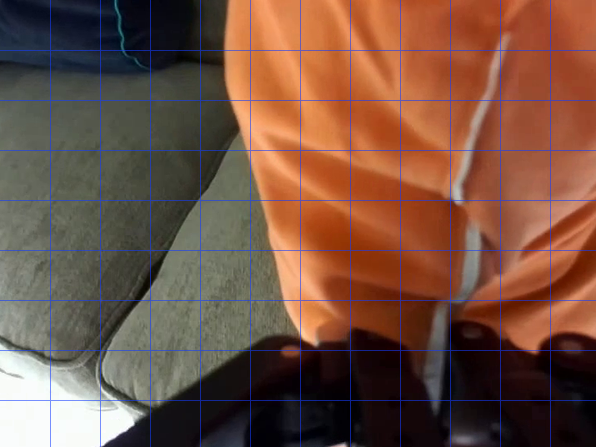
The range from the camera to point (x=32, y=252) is 689 mm.
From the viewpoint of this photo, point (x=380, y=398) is 98 mm away.
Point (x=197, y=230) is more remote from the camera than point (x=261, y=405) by 549 mm.
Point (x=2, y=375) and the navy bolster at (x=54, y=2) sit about 565 mm from each other.
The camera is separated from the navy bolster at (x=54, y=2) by 791 mm.
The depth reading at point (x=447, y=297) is 135 mm.
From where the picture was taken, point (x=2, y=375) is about 940 mm away.
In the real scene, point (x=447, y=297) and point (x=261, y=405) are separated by 52 mm, point to point.
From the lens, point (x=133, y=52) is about 796 mm away.
